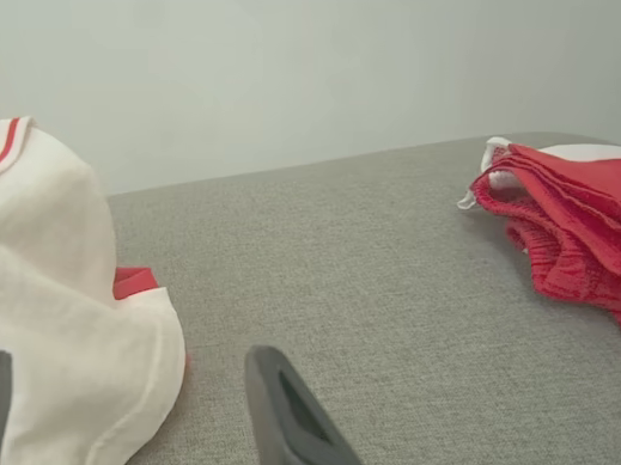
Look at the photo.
Range to pixel 292,184? -> Pixel 292,184 sits 17.9 in from the camera.
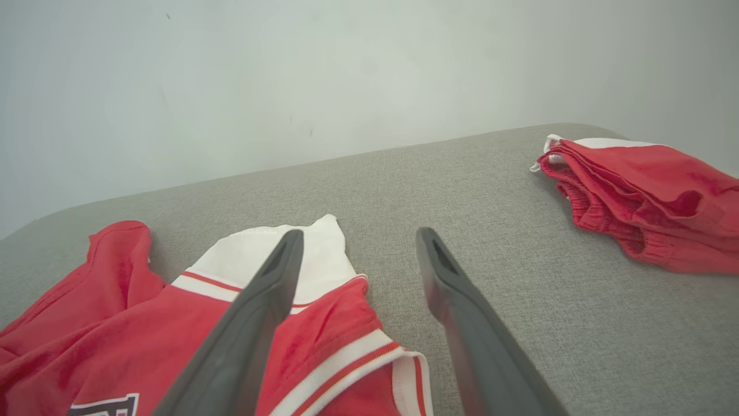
Range to pixel 305,377? -> Pixel 305,377 sits 5.3 in from the camera.
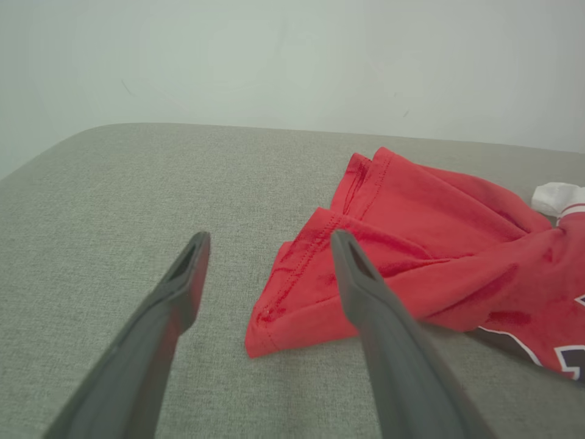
Range to pixel 267,151? -> Pixel 267,151 sits 14.8 in from the camera.
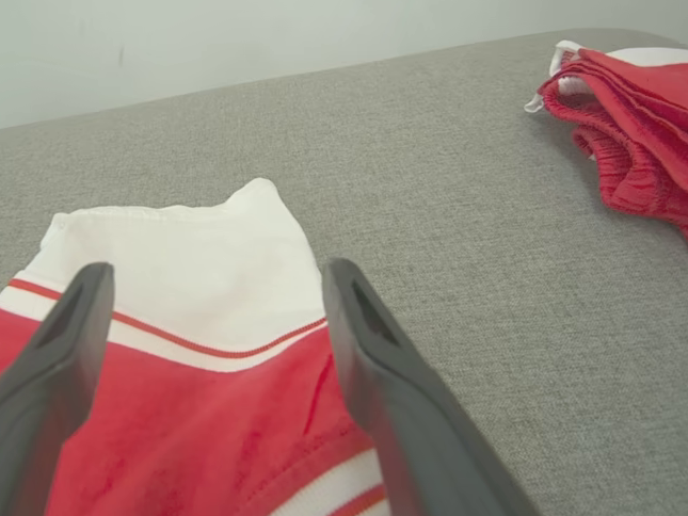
Range to pixel 146,80? -> Pixel 146,80 sits 22.4 in from the camera.
